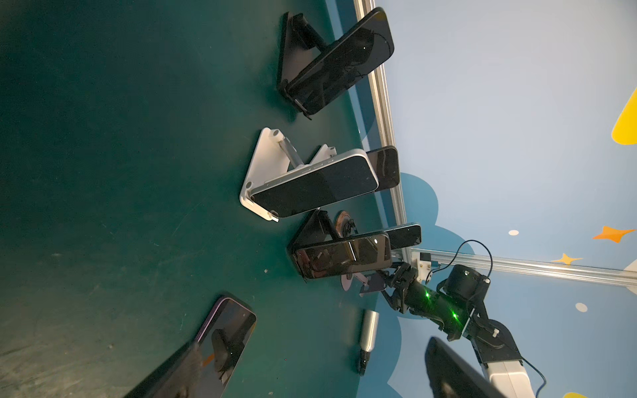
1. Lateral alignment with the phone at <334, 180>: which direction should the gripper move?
right
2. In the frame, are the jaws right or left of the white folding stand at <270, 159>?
right
